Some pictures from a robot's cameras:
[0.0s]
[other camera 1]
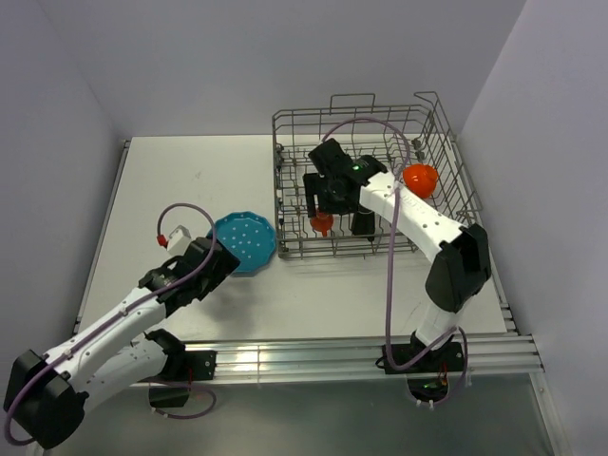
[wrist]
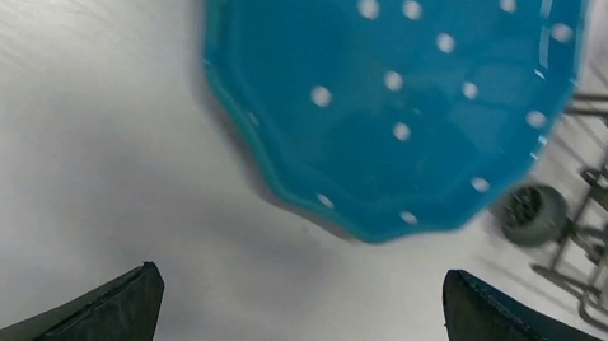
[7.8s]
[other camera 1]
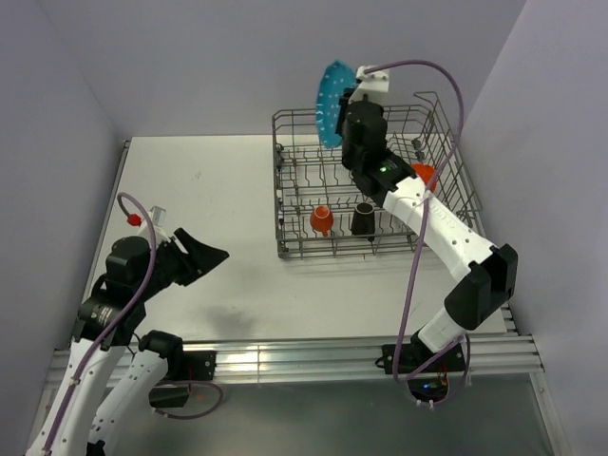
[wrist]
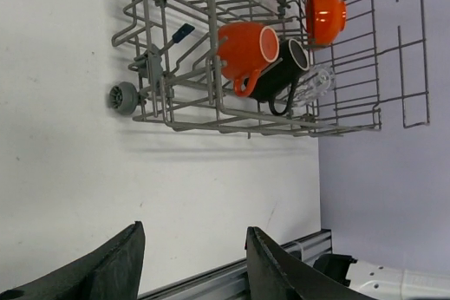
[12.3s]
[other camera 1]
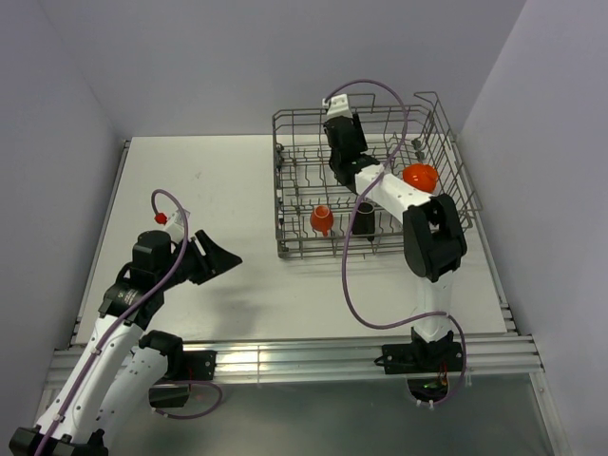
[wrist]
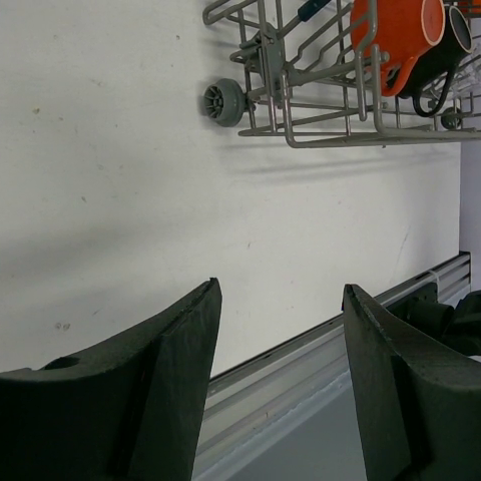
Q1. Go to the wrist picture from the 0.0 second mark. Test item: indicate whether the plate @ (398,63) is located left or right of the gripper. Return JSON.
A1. {"result": "right"}

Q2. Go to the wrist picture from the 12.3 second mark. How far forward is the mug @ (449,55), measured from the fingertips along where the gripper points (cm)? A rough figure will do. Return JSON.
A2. {"result_cm": 31}

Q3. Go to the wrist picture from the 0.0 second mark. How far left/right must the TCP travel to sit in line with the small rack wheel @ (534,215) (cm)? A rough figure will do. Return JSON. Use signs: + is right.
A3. {"right_cm": 12}

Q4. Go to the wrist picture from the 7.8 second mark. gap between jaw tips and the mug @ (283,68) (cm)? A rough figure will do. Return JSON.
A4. {"result_cm": 38}

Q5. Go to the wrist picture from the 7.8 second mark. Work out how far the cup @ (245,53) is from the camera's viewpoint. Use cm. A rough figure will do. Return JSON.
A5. {"result_cm": 37}

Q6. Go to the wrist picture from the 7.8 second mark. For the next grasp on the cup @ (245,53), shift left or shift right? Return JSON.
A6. {"result": "right"}

